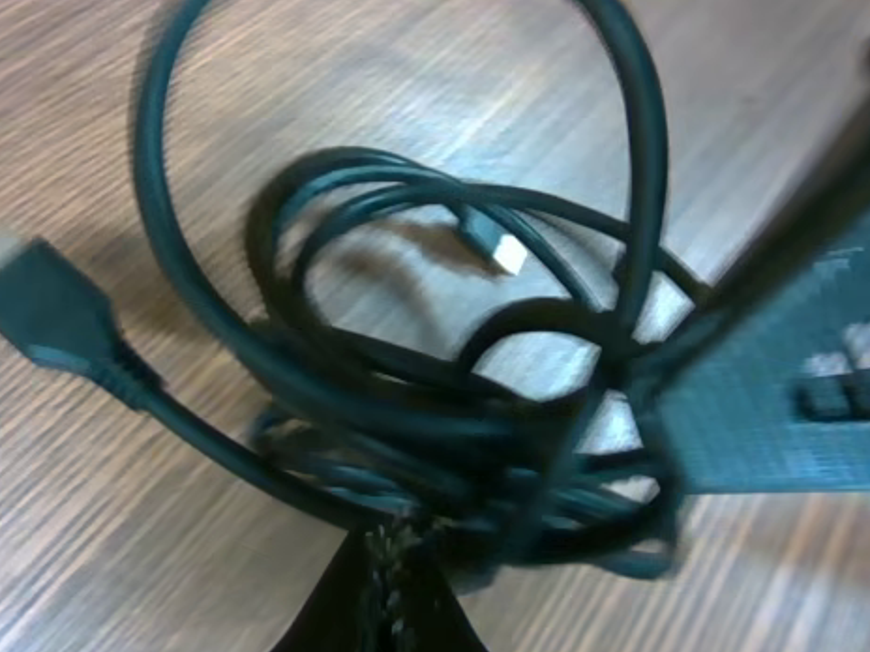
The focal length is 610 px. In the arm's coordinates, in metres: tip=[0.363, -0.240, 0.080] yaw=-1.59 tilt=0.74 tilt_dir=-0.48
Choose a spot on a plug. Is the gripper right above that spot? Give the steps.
Plug: at (36, 298)
Going straight down, the gripper lands at: (269, 505)
Error right in the picture ≈ -0.059 m
Error up in the picture ≈ 0.045 m
Picture right, in the arm's axes = (cos(yaw), sin(yaw)) = (cos(-1.59), sin(-1.59)) = (-0.019, -1.000)
Picture up, in the arm's axes = (-sin(yaw), cos(yaw)) = (1.000, -0.019)
Move = error right × picture right + error up × picture up = -0.059 × (-0.019, -1.000) + 0.045 × (1.000, -0.019) = (0.046, 0.058) m
Target = tip + move = (0.363, -0.240) + (0.046, 0.058) = (0.409, -0.182) m
Length of the move = √(0.046² + 0.058²) = 0.074 m
Lined up (within 0.02 m)? 0.074 ≥ 0.02, so no
